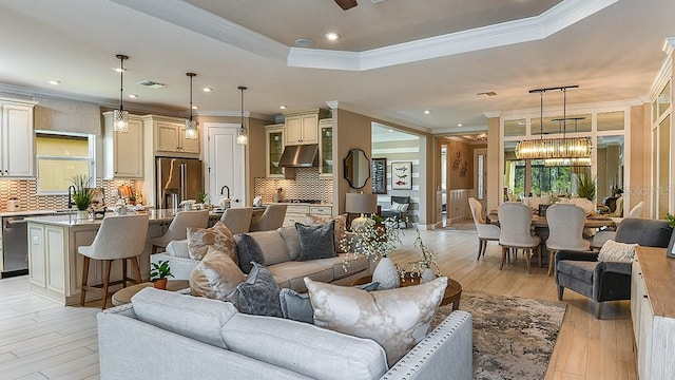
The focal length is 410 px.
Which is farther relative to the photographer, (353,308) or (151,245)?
(151,245)

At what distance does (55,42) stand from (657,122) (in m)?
7.59

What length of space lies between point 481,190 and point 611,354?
36.7ft

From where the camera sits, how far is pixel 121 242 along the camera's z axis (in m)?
4.14

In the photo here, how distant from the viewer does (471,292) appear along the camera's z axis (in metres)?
4.72

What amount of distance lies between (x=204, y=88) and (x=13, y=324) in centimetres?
361

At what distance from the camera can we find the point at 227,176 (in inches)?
310

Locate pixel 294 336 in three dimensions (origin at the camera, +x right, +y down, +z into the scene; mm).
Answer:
(-146, 498, 1385)

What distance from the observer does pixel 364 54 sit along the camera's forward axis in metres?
4.76

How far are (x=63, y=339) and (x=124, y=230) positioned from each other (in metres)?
1.13

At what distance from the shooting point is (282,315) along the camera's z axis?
1803 mm

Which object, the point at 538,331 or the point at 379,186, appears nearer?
the point at 538,331

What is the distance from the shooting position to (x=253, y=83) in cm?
557

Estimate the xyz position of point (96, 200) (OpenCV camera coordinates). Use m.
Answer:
(-3.12, 0.13, 5.26)

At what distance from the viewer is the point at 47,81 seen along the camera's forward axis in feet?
18.1

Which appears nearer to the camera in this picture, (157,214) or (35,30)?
(35,30)

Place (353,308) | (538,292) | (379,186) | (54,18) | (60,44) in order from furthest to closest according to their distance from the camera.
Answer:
(379,186)
(538,292)
(60,44)
(54,18)
(353,308)

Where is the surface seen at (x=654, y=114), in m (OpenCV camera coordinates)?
(4.83, -1.15, 6.19)

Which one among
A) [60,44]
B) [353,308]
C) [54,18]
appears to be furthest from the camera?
[60,44]

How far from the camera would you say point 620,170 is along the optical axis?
283 inches

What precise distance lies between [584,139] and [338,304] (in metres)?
6.36

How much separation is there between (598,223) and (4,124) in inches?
328

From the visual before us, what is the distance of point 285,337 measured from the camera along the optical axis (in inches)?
54.9
